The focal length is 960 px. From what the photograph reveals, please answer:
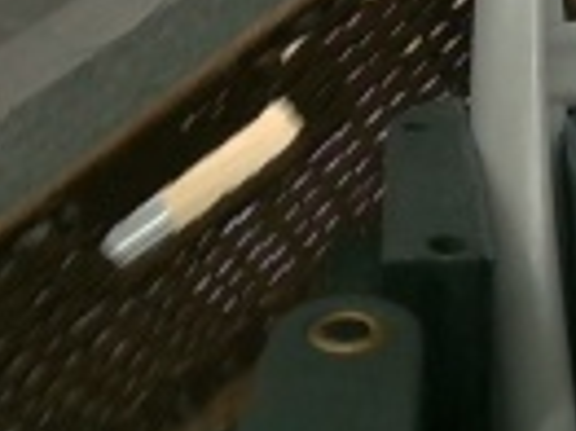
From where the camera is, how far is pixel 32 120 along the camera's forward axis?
1.728 meters

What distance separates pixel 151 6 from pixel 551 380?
176.5 centimetres

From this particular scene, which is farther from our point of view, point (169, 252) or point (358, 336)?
point (169, 252)

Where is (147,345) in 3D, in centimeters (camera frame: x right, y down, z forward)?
(-5.1, 4.8, 38.2)

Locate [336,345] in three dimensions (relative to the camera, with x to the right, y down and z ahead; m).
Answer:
(0.004, 0.009, 0.072)

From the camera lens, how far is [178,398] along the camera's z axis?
402 mm

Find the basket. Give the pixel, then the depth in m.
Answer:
[226,248], 0.374 m

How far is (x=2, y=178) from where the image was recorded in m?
1.674

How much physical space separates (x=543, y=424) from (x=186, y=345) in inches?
12.42

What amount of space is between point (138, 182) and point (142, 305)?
0.054 meters

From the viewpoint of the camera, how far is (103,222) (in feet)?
1.120

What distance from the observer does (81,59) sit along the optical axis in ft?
5.811

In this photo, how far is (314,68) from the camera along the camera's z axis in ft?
1.141

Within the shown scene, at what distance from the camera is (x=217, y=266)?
378mm

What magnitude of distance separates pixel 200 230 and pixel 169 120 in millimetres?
48

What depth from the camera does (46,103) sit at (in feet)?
5.709
